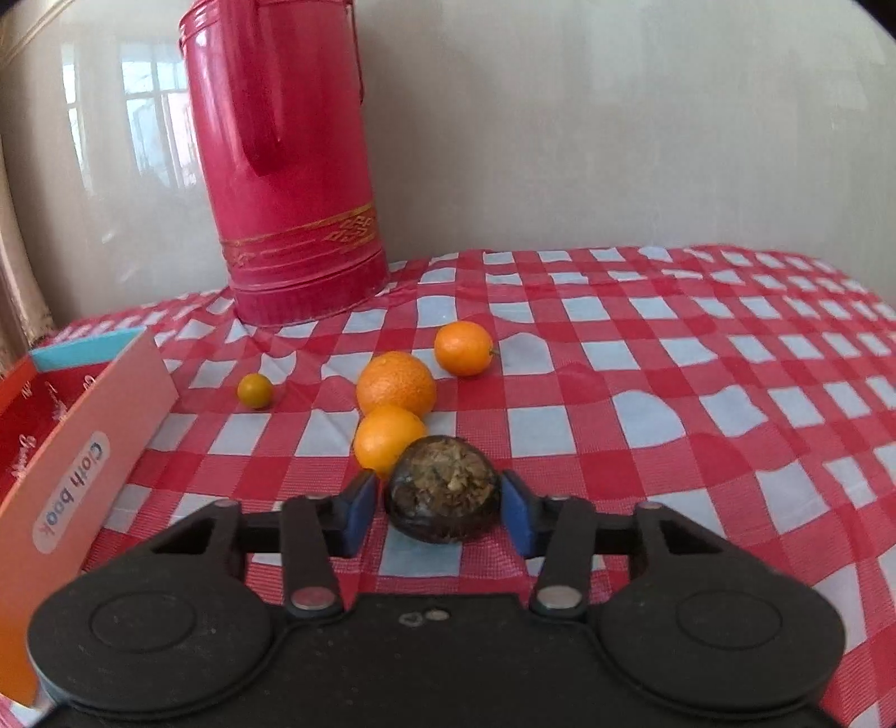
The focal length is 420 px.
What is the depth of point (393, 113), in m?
0.360
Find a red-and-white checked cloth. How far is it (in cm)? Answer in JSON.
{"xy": [723, 385], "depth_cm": 20.0}
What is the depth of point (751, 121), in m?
0.312
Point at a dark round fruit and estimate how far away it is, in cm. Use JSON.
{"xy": [443, 494], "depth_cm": 13.8}
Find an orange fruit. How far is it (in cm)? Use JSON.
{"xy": [396, 377], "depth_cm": 19.3}
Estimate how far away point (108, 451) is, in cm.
17.4
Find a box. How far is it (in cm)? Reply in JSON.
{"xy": [82, 407], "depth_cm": 15.5}
